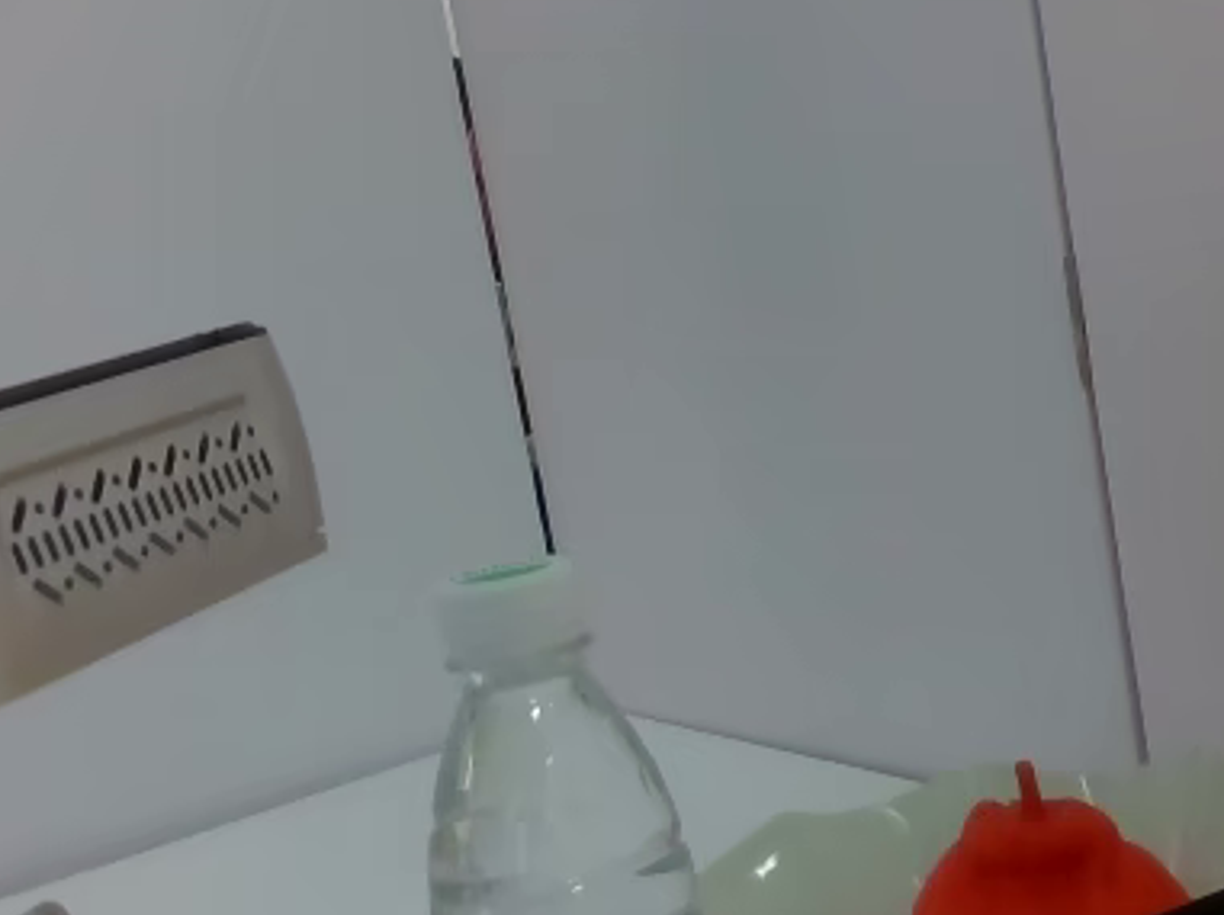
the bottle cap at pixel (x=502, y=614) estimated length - 3 cm
